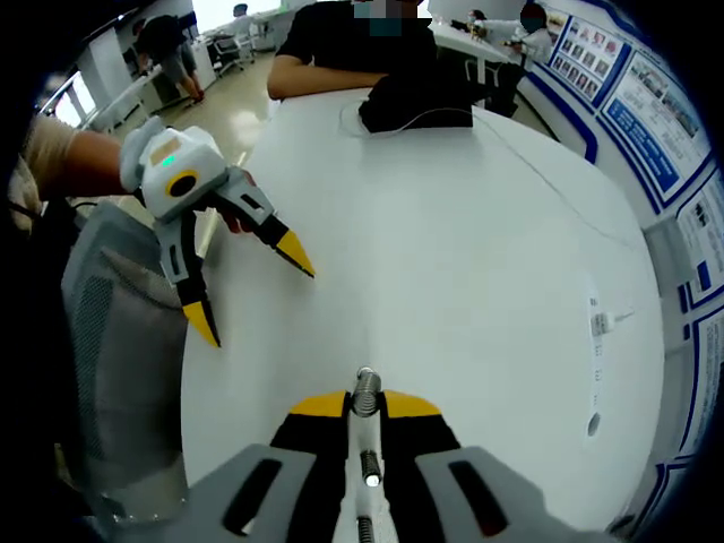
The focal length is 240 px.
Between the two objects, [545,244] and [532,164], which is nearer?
[545,244]

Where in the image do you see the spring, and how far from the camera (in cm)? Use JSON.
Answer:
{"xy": [364, 390], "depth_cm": 12.2}

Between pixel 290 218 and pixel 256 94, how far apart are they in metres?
2.395

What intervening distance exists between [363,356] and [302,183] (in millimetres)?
234

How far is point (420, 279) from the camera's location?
0.258m

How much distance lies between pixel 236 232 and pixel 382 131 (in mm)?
284

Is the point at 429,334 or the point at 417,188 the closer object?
the point at 429,334

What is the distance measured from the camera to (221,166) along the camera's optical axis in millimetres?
164

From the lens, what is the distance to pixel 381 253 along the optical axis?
26.7 centimetres

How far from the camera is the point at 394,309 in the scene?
0.805ft

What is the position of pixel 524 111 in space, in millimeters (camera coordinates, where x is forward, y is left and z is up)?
(1840, -1902, 2013)

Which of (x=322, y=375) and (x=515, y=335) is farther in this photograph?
(x=515, y=335)

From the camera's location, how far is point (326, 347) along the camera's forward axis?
0.228m

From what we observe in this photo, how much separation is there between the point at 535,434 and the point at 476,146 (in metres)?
0.472

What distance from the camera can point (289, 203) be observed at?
11.25 inches

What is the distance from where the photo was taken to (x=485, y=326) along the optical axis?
0.244 m

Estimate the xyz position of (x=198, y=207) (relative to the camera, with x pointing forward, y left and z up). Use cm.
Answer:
(19.0, 16.9, 7.2)

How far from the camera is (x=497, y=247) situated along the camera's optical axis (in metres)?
0.281
